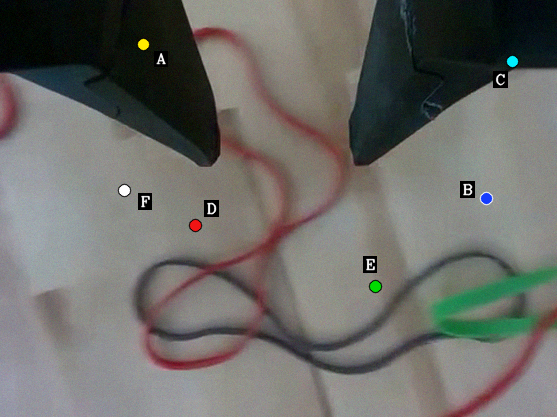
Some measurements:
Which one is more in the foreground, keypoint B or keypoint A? keypoint A
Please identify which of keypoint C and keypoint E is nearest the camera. keypoint C
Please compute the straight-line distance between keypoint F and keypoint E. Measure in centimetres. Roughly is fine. approx. 10 cm
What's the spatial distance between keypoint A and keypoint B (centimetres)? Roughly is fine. approx. 13 cm
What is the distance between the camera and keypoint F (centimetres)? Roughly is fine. approx. 14 cm
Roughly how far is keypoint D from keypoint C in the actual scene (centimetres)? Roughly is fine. approx. 12 cm
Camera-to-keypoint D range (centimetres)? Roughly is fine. approx. 14 cm
